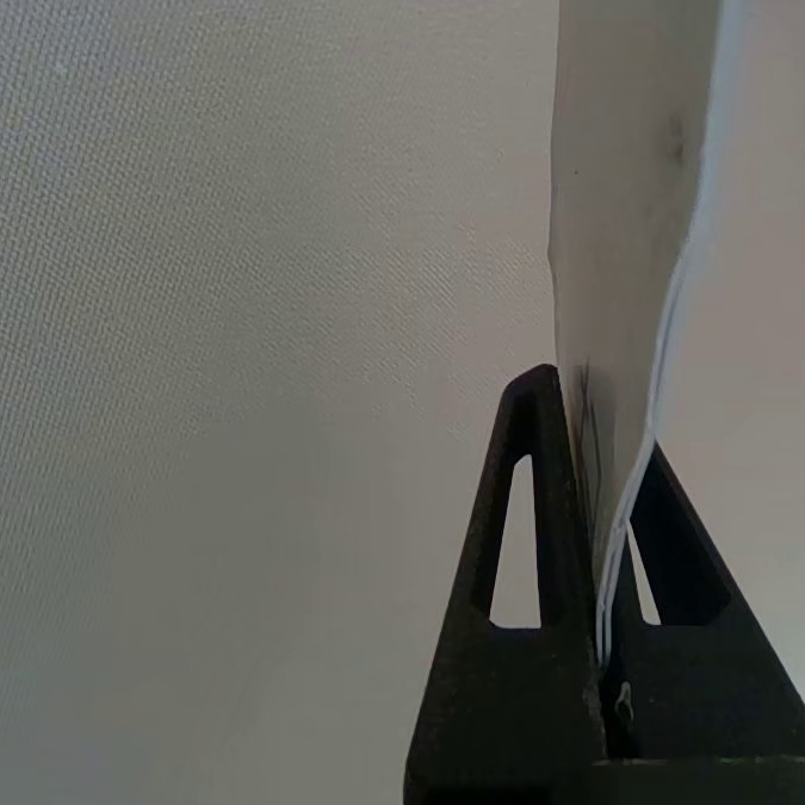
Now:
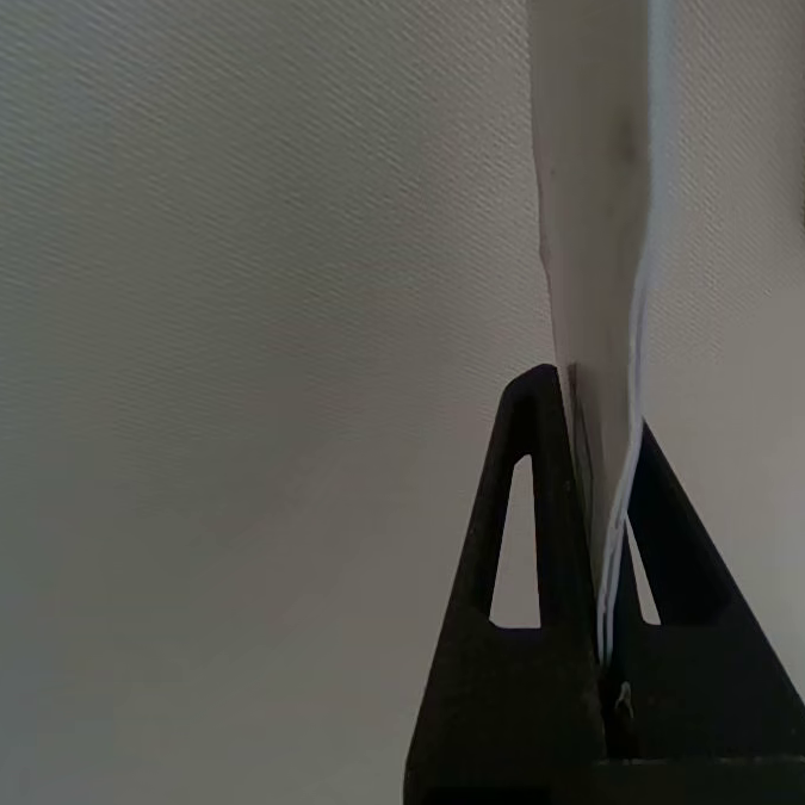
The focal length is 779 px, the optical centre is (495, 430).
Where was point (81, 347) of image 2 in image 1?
[384, 19]
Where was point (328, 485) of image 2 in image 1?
[493, 263]
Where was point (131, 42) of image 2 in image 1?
out of view
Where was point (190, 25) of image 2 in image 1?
out of view
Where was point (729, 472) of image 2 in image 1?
[759, 408]
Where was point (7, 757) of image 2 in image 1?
[136, 488]
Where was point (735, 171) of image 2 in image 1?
out of view
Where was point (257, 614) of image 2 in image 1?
[396, 394]
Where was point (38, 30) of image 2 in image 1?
out of view
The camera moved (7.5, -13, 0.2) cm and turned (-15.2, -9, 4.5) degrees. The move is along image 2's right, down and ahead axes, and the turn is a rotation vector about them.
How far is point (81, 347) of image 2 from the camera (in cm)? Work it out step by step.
Same point in image 1: (384, 19)
Lens distortion: small
Without the rotation = (384, 19) rotated by (15.2, 9, -4.5) degrees = (451, -279)
Disparity in y = -279 − 347 = -626 px
Pixels from centre = -279 − 430 = -709 px
Depth = (focal length × move down − pixels from centre × move ahead) ÷ disparity = (779 × (-13) − (-709) × 0.2) ÷ (-626) = (-10127 − (-141.8)) ÷ (-626) = -9985.2 ÷ (-626) = 16.0 cm
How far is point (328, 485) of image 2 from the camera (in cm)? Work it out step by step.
Same point in image 1: (493, 263)
Lens distortion: small
Without the rotation = (493, 263) rotated by (15.2, 9, -4.5) degrees = (600, 20)
Disparity in y = 20 − 485 = -465 px
Pixels from centre = 20 − 430 = -410 px
Depth = (focal length × move down − pixels from centre × move ahead) ÷ disparity = (779 × (-13) − (-410) × 0.2) ÷ (-465) = (-10127 − (-82)) ÷ (-465) = -10045 ÷ (-465) = 21.6 cm
